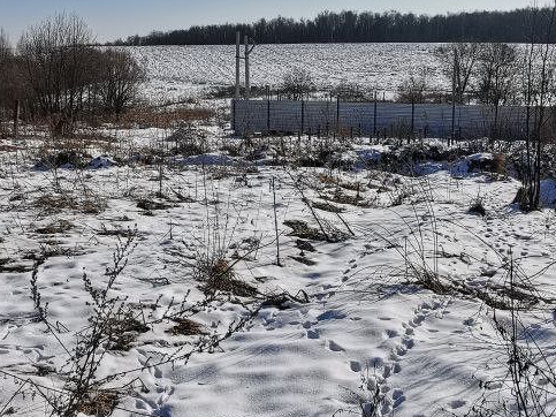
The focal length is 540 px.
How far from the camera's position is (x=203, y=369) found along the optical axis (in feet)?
11.8

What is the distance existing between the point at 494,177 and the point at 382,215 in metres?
5.24

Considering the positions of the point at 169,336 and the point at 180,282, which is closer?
the point at 169,336

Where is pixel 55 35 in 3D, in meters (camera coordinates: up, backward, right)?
(7.83, -23.15, -10.05)

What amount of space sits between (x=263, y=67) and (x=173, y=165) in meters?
59.6

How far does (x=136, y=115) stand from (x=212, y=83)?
30.5 metres

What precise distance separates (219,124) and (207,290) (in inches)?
915

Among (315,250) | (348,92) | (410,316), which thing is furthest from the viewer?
(348,92)

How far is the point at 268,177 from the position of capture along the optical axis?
10.8 meters

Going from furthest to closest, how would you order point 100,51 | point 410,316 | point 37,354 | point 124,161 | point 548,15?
point 100,51
point 124,161
point 548,15
point 410,316
point 37,354

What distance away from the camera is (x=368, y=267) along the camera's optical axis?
5.59m

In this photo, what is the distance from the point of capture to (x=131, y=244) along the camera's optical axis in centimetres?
607

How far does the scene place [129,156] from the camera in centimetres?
1321

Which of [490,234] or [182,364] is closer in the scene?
[182,364]

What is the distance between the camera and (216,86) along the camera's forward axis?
181 feet

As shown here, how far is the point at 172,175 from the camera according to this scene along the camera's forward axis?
1071 centimetres

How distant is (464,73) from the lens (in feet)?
139

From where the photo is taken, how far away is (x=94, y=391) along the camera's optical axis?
312 cm

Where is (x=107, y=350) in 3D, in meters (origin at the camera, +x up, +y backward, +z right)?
(-0.97, -3.72, -1.18)

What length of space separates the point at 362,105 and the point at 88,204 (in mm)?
19449

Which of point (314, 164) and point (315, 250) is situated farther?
point (314, 164)

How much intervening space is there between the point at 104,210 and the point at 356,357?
4943 millimetres

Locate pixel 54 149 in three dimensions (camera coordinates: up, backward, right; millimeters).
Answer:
(1505, -13171, -5651)
